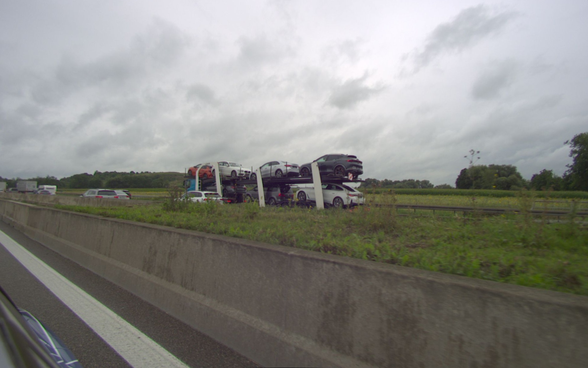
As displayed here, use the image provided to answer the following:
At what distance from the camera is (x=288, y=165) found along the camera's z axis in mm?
21404

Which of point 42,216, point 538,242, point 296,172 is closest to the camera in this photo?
point 538,242

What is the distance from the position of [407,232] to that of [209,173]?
989 inches

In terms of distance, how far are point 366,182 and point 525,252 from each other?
16894 millimetres

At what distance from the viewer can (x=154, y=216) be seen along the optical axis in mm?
6486

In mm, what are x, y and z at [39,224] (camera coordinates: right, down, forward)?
(-7072, 1153, 8631)

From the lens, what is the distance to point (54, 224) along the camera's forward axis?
7.51 m

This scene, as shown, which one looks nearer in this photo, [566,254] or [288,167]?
[566,254]

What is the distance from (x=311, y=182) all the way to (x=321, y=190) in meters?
3.04

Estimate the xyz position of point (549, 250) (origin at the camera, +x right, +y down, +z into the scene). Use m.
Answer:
(2.27, 0.57, 2.67)

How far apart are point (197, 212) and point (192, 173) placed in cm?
2339

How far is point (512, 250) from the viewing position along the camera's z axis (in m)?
2.75

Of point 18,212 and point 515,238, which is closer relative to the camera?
point 515,238

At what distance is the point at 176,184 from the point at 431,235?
6040 mm

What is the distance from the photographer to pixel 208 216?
6.28m

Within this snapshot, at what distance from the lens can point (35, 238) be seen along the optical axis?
855 centimetres

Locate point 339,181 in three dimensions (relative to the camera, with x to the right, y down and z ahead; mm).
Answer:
(3326, -82, 20415)

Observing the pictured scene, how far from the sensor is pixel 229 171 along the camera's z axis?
83.5 ft

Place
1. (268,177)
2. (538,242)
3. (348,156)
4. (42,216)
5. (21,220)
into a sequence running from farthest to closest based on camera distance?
(268,177)
(348,156)
(21,220)
(42,216)
(538,242)

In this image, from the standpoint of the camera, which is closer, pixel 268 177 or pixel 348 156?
pixel 348 156

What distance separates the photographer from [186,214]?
666 centimetres

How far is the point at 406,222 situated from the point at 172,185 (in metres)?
5.60

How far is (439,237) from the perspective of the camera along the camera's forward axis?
3.43 metres
